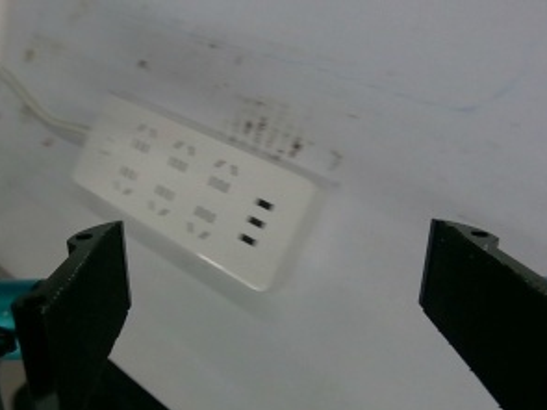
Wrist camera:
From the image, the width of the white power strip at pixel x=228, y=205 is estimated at 8.3 cm.
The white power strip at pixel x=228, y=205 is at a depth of 29.9 cm.
